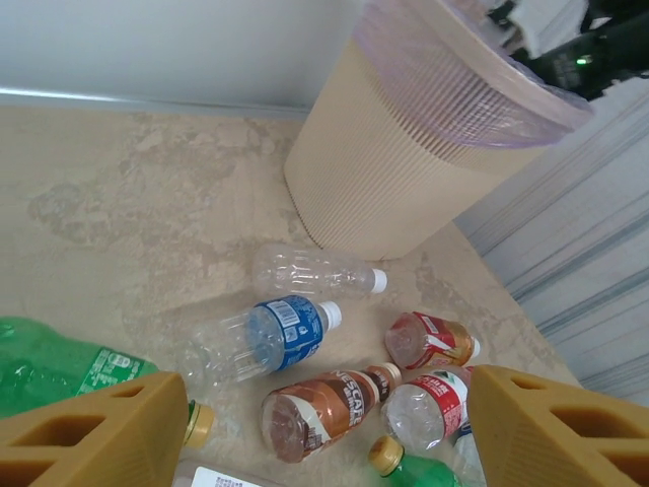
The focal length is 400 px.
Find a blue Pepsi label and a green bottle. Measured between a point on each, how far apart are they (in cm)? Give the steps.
Blue Pepsi label: at (296, 314), depth ~ 36.1 cm
Green bottle: at (407, 471), depth ~ 34.8 cm
Difference in the image plane ~ 17.0 cm
Depth difference = 36.1 - 34.8 = 1.3 cm
Distance = sqrt(difference in the image plane**2 + depth difference**2) = sqrt(17.0**2 + 1.3**2) = 17.0 cm
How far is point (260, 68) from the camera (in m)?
0.687
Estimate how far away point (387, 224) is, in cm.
48.9
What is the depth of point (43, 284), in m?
0.326
